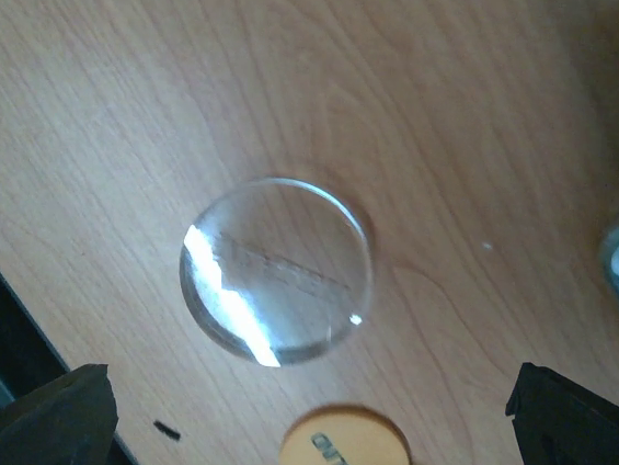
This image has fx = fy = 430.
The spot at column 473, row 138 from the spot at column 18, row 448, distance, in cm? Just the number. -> 12.9
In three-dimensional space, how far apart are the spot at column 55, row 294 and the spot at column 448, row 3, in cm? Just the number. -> 15.9
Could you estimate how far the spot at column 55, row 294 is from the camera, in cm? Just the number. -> 15.2
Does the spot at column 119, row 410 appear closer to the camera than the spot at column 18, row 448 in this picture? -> no
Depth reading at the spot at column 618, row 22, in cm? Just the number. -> 11.8
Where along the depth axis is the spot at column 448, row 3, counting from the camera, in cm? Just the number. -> 12.0
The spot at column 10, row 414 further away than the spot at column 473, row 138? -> no
